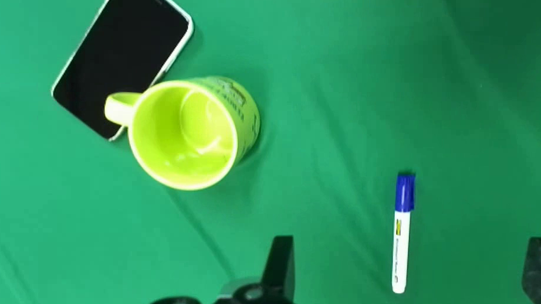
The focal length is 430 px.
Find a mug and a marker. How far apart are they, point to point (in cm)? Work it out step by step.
Mug: at (188, 136), depth ≈ 42.5 cm
Marker: at (401, 241), depth ≈ 44.9 cm
Gap across the image ≈ 23.9 cm
Depth gap = 44.9 - 42.5 = 2.4 cm
Distance = √(gap across the image² + depth gap²) = √(23.9² + 2.4²) = 24.0 cm
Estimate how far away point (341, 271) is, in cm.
47.8
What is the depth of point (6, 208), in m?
0.464
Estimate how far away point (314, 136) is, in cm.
42.7
